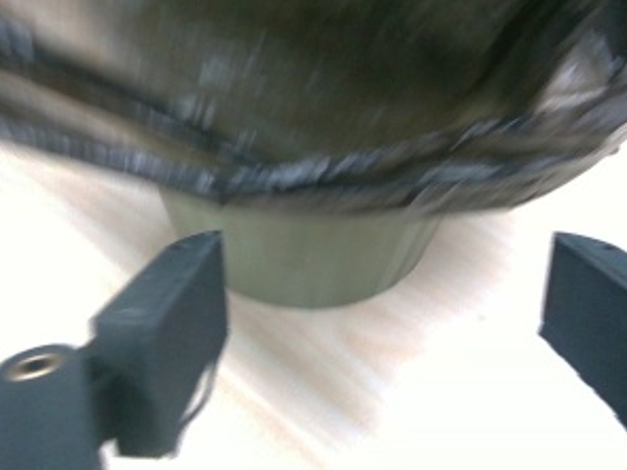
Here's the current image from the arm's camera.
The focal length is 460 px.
closer to camera: the spot at (x=291, y=257) or the spot at (x=130, y=217)?
The spot at (x=291, y=257).
What distance separates the spot at (x=564, y=297) from the camera?
About 8.7 centimetres.
checking depth order, the spot at (x=166, y=388) or the spot at (x=530, y=316) nearer the camera?
The spot at (x=166, y=388).
Estimate the true distance between the spot at (x=166, y=388) and the spot at (x=130, y=217).
About 22.9 centimetres.
What distance is the spot at (x=532, y=409) from the camera at?
About 21.9 centimetres.
